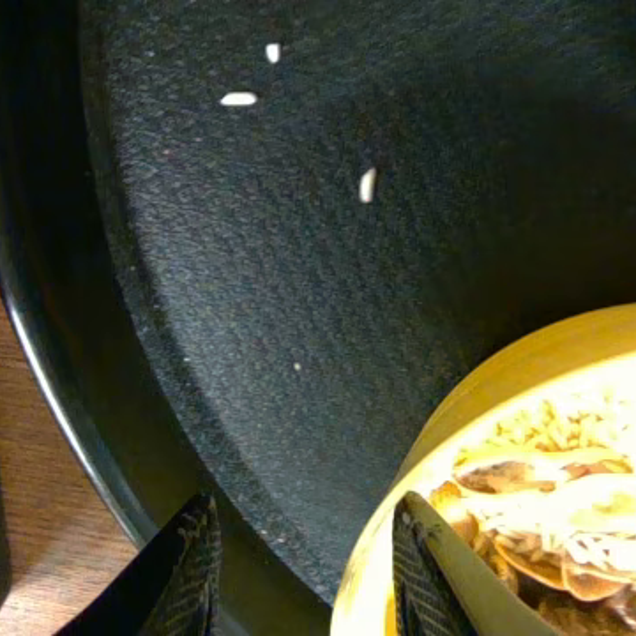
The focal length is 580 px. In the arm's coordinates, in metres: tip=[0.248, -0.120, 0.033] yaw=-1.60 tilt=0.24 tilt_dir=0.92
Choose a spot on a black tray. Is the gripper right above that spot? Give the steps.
Black tray: at (257, 317)
Going straight down, the gripper lands at: (340, 411)
Offset right in the picture ≈ -0.019 m
Offset up in the picture ≈ 0.021 m
Picture right, in the arm's axes = (cos(yaw), sin(yaw)) = (cos(-1.60), sin(-1.60)) = (-0.029, -1.000)
Picture up, in the arm's axes = (-sin(yaw), cos(yaw)) = (1.000, -0.029)
Move = offset right · picture right + offset up · picture up = -0.019 · (-0.029, -1.000) + 0.021 · (1.000, -0.029) = (0.022, 0.018) m
New position = tip + move = (0.248, -0.120) + (0.022, 0.018) = (0.270, -0.102) m
Distance to move = √(0.022² + 0.018²) = 0.028 m
Lined up (within 0.02 m)? 0.028 ≥ 0.02, so no
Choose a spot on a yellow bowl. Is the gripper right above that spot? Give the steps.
Yellow bowl: at (553, 363)
Going straight down, the gripper lands at: (340, 411)
Offset right in the picture ≈ 0.039 m
Offset up in the picture ≈ 0.025 m
Picture right, in the arm's axes = (cos(yaw), sin(yaw)) = (cos(-1.60), sin(-1.60)) = (-0.029, -1.000)
Picture up, in the arm's axes = (-sin(yaw), cos(yaw)) = (1.000, -0.029)
Move = offset right · picture right + offset up · picture up = 0.039 · (-0.029, -1.000) + 0.025 · (1.000, -0.029) = (0.024, -0.040) m
New position = tip + move = (0.248, -0.120) + (0.024, -0.040) = (0.272, -0.160) m
Distance to move = √(0.024² + (-0.040)²) = 0.047 m
Lined up (within 0.02 m)? 0.047 ≥ 0.02, so no
